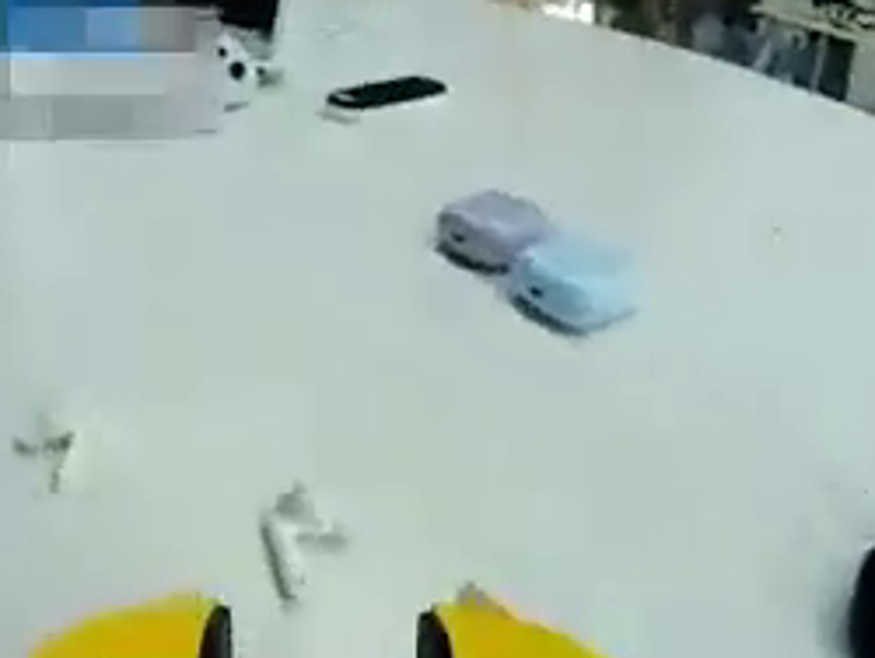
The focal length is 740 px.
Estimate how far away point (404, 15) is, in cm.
106.2
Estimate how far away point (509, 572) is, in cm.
18.0
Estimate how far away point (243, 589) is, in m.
0.172
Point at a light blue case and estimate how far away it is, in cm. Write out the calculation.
Position in the image: (568, 281)
Opposite edges: (518, 255), (628, 310)
Apparent size = sqrt((628 - 518)**2 + (310 - 255)**2) = 123 px
True size ~ 5.2 cm
Distance from the camera = focal length * true size / apparent size = 740 * 5.2 / 123 = 31.3 cm
